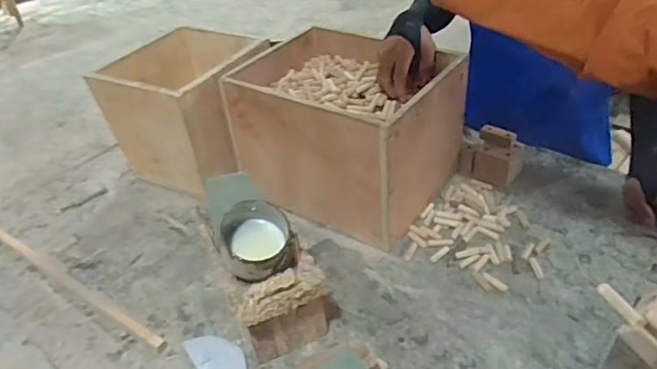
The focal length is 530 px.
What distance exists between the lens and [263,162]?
0.916m

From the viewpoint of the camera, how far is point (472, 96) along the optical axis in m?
1.118

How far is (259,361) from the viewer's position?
716 millimetres

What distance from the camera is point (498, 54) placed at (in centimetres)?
104.0

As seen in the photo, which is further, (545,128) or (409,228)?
(545,128)

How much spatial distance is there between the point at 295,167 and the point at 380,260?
0.680ft

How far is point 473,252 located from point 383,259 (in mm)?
142

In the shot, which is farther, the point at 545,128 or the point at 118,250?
the point at 545,128

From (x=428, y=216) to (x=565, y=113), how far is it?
0.347 m

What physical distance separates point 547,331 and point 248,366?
406mm

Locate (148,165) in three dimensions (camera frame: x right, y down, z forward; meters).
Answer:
(-0.352, -0.037, 1.034)

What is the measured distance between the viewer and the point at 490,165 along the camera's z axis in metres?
0.963

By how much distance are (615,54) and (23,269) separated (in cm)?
92.7

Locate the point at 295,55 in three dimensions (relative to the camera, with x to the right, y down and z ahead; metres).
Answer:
(-0.064, -0.249, 1.024)

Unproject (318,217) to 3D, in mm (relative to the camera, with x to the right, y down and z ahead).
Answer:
(-18, 57, 922)

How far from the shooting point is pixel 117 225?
0.981 m

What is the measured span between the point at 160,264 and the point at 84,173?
1.201 ft

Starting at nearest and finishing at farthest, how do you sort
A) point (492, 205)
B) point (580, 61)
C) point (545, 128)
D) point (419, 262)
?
point (580, 61), point (419, 262), point (492, 205), point (545, 128)

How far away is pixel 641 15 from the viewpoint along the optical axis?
19.75 inches

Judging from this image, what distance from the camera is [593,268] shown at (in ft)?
2.631

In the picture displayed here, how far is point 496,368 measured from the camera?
2.213 feet

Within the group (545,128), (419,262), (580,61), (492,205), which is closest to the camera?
(580,61)

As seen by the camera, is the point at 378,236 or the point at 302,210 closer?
the point at 378,236
